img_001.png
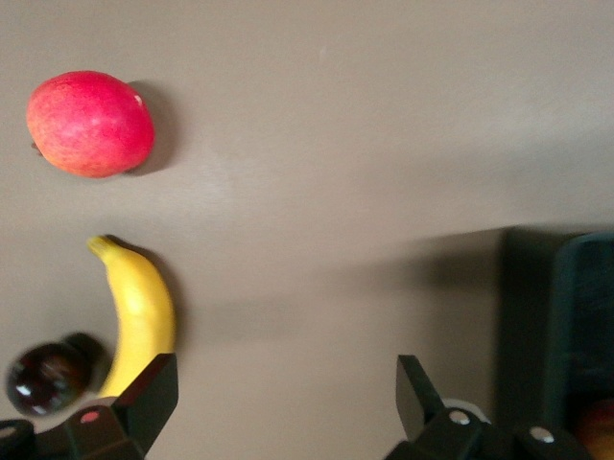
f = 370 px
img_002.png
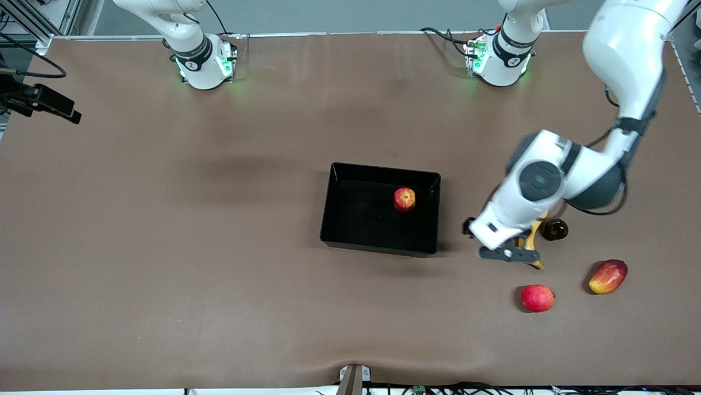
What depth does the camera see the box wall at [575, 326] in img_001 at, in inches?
11.3 inches

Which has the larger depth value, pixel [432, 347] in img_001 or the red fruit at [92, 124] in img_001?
pixel [432, 347] in img_001

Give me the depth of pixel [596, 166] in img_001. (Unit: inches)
10.6 inches

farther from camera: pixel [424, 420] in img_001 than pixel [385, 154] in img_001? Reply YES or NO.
NO

